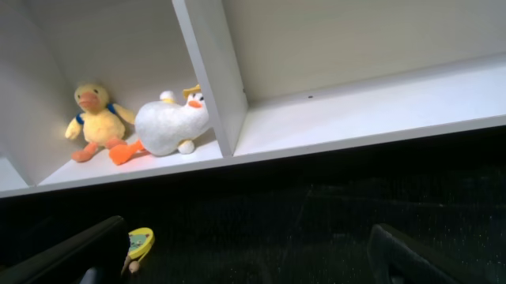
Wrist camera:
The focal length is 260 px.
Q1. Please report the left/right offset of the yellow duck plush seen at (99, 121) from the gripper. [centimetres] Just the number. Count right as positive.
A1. -27

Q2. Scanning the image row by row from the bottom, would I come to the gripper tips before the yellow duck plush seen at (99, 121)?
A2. yes

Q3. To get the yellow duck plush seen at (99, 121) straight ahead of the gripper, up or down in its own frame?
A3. down

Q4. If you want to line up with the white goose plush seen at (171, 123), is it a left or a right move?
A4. left

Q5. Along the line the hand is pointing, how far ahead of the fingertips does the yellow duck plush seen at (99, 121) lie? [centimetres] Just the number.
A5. 33

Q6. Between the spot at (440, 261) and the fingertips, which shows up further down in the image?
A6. the spot at (440, 261)

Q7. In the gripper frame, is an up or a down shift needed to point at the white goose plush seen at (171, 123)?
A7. down

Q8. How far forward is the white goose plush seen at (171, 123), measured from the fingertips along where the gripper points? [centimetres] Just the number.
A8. 24

